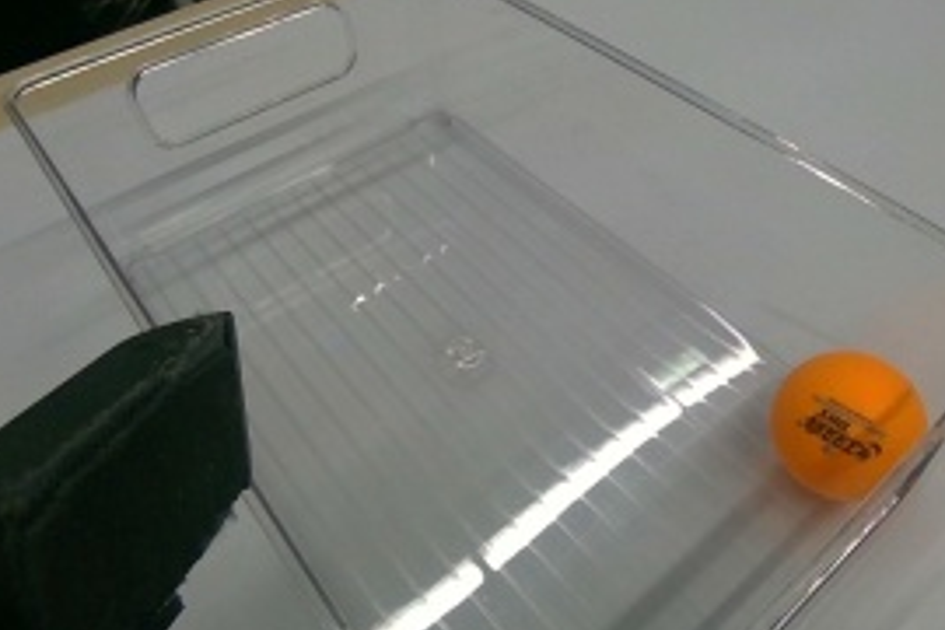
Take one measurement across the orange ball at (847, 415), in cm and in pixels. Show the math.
Physical span: about 3.9 cm
Endpoints: (791, 472), (894, 368)
Span in pixels = sqrt((894 - 791)^2 + (472 - 368)^2) = 146 px
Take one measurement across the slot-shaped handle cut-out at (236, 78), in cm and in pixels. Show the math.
Physical span: about 11.2 cm
Endpoints: (142, 114), (352, 35)
Span in pixels = sqrt((352 - 142)^2 + (114 - 35)^2) = 224 px
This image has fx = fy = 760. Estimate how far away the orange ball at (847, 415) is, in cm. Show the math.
Distance = focal length * physical span / span in pixels = 760 * 3.9 / 146 = 20.3 cm
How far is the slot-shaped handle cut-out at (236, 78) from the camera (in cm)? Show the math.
Distance = focal length * physical span / span in pixels = 760 * 11.2 / 224 = 38.0 cm
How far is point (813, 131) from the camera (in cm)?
34.3
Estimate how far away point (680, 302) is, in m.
0.28
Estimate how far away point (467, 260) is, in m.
0.29
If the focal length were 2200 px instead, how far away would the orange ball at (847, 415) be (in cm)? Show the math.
Distance = focal length * physical span / span in pixels = 2200 * 3.9 / 146 = 58.8 cm
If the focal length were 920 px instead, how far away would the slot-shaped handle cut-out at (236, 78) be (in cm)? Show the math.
Distance = focal length * physical span / span in pixels = 920 * 11.2 / 224 = 46.0 cm
